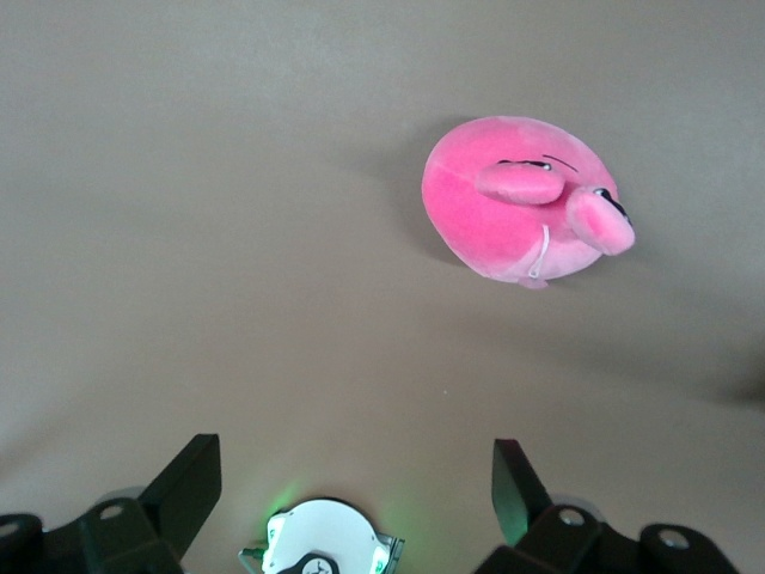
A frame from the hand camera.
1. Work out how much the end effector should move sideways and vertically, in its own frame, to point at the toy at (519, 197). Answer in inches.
4.1 in to the right, 4.5 in up
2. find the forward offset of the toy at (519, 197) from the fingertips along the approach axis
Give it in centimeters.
17.4 cm
